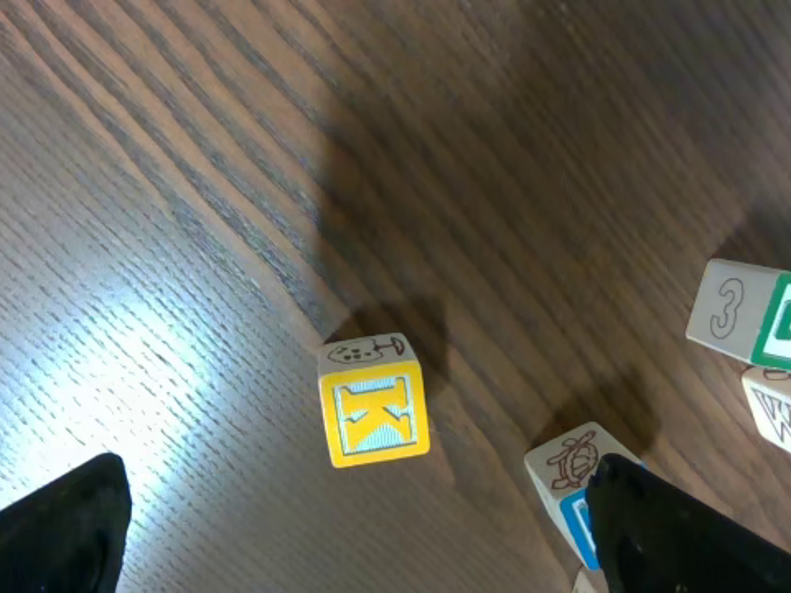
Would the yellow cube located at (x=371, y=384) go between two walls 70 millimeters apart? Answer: Yes
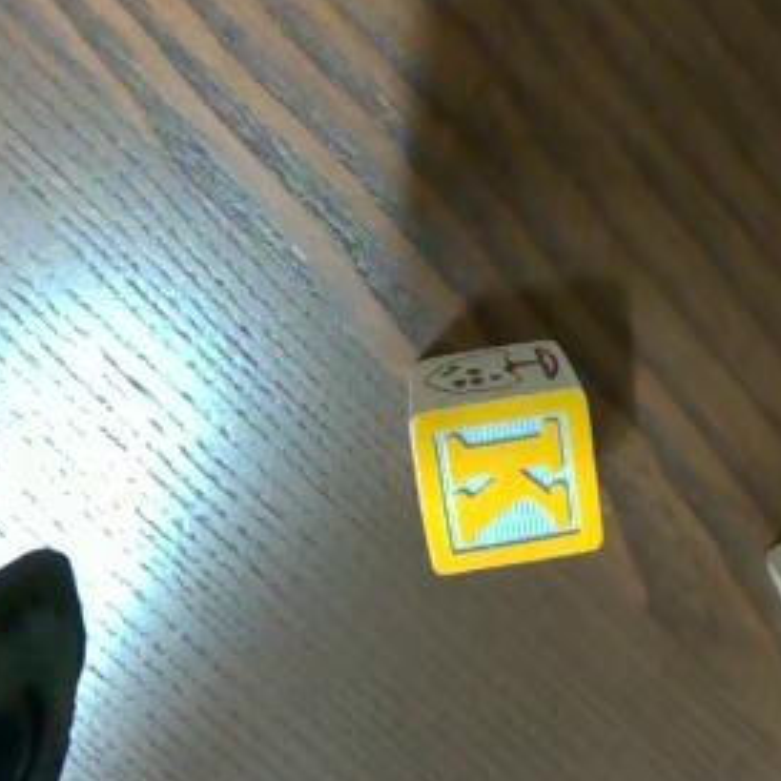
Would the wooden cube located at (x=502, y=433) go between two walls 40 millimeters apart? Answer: Yes
